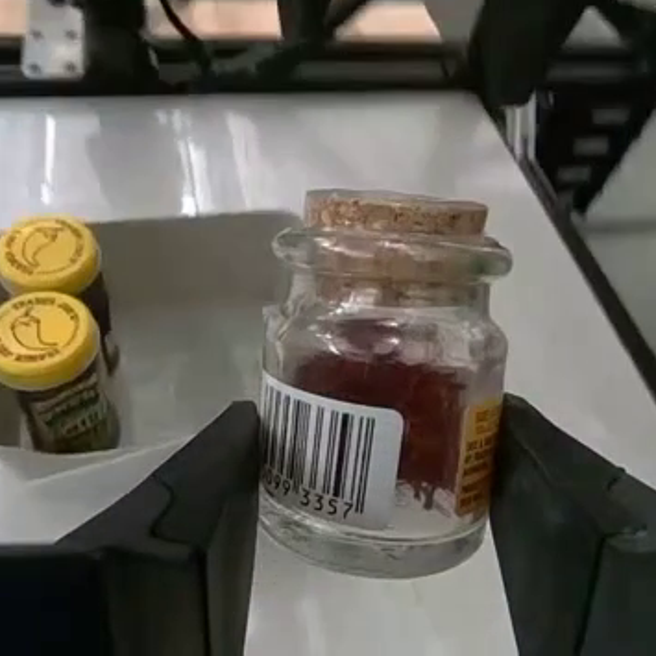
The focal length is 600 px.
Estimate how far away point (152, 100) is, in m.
0.561
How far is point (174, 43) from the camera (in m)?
0.590
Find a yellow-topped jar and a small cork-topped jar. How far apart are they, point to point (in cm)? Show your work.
Yellow-topped jar: pixel (41, 350), depth ≈ 26.1 cm
Small cork-topped jar: pixel (387, 344), depth ≈ 8.3 cm
Gap in the image plane ≈ 12.9 cm
Depth gap = 26.1 − 8.3 = 17.8 cm
Distance = √(gap in the image plane² + depth gap²) = √(12.9² + 17.8²) = 22.0 cm
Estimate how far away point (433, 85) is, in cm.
63.9
